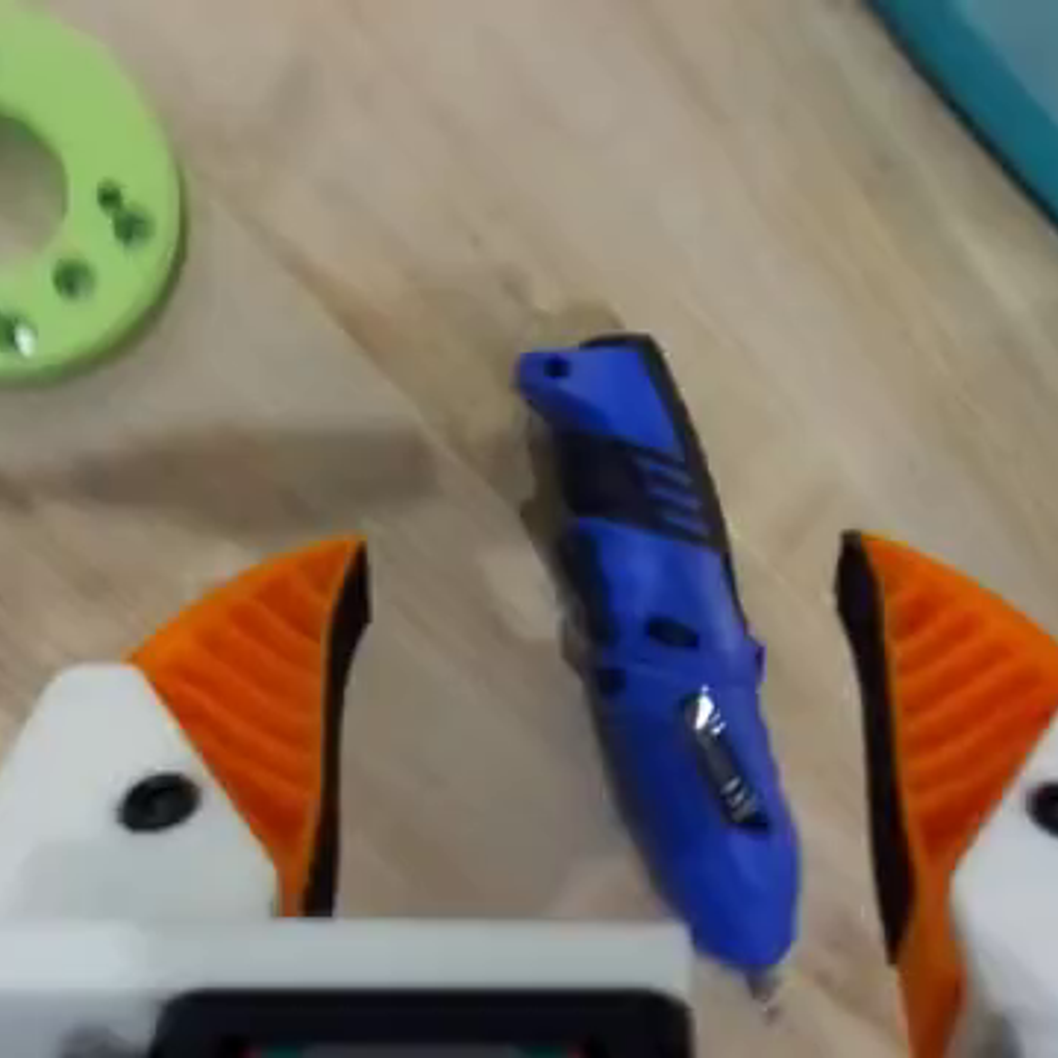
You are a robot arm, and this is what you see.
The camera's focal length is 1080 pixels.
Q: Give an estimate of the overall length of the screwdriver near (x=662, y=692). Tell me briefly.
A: Around 0.206m, longest side.
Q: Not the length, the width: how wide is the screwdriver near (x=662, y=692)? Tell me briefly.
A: 0.054m wide.
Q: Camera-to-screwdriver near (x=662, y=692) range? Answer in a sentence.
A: That's 0.315m.
